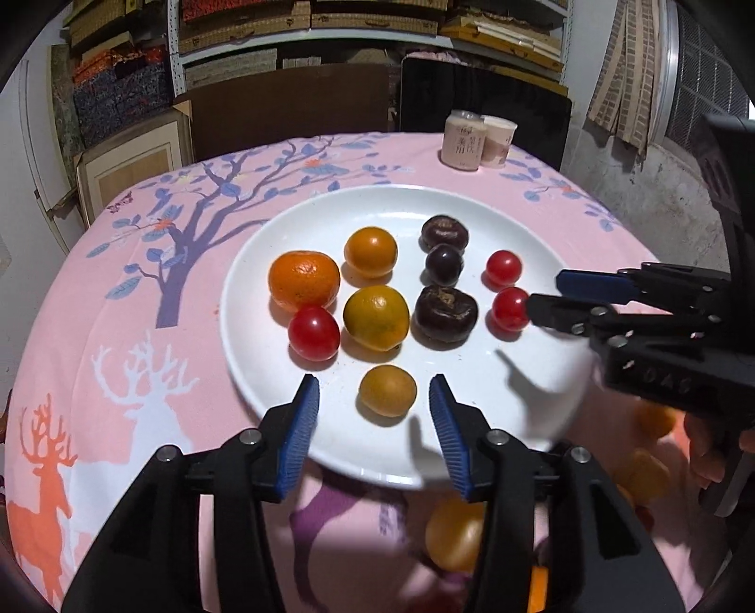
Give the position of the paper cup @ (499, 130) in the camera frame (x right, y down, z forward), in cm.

(20.4, -29.0, 36.9)

